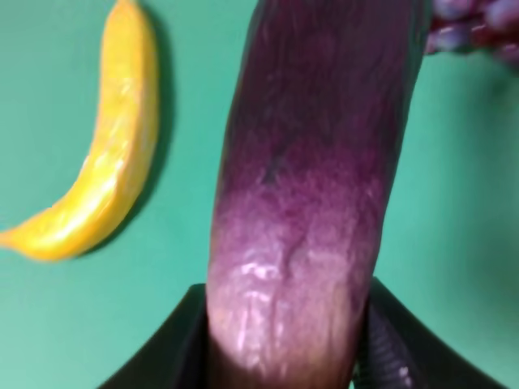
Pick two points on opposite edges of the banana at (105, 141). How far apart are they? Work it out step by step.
Physical size ≈ 15.7 cm
Endpoints: (46, 261), (154, 43)
Apparent size = √((154 - 46)² + (261 - 43)²) = 243 px
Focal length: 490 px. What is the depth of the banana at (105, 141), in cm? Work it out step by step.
Distance = focal length × physical size / apparent size = 490 × 15.7 / 243 = 31.7 cm
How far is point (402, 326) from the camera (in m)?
0.090
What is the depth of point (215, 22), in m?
0.336
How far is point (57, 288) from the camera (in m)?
0.329
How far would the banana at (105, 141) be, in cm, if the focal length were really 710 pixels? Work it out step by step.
Distance = focal length × physical size / apparent size = 710 × 15.7 / 243 = 45.9 cm
